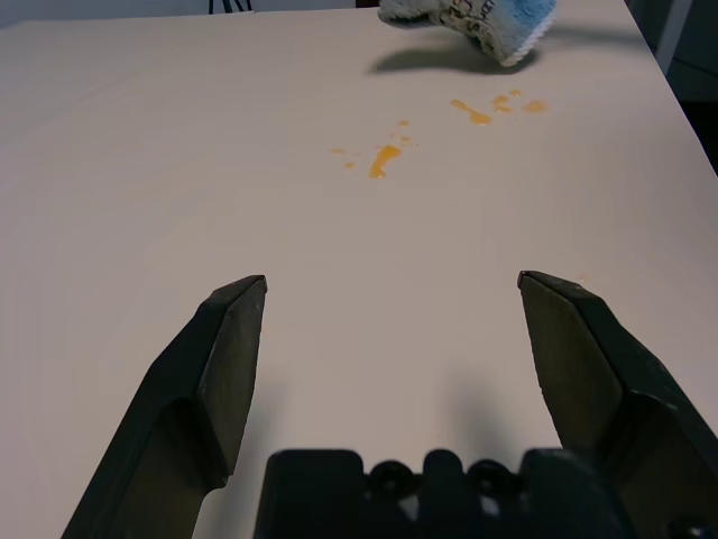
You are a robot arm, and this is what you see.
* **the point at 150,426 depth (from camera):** 0.068m
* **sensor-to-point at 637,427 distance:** 0.078m
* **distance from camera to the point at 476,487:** 0.061m
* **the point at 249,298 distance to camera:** 0.108m
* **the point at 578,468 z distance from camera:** 0.061m
